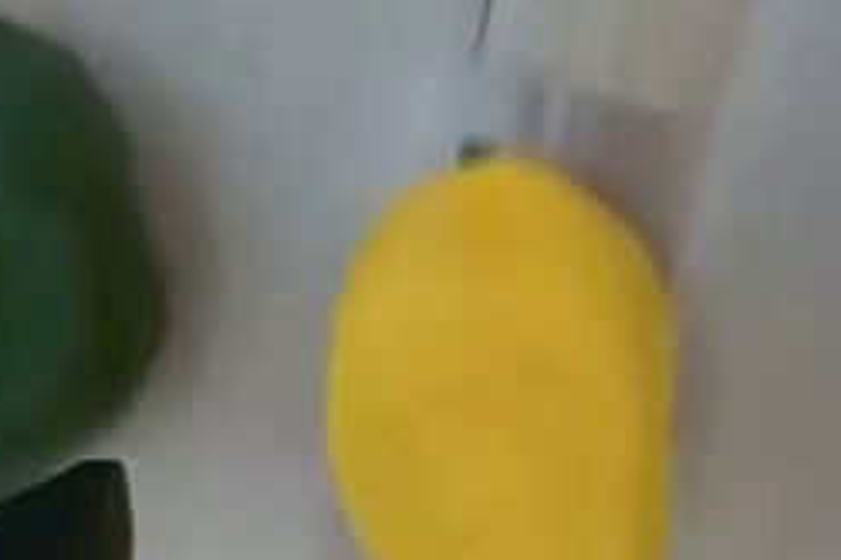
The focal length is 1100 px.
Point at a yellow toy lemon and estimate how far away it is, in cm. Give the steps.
Position in the image: (501, 322)
Endpoints: (328, 401), (668, 415)
Apparent size = sqrt((668 - 328)**2 + (415 - 401)**2) = 340 px
True size ~ 4.3 cm
Depth = focal length * true size / apparent size = 1100 * 4.3 / 340 = 13.9 cm
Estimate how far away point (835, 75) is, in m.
0.162
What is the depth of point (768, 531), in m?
0.172
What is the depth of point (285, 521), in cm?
18.9
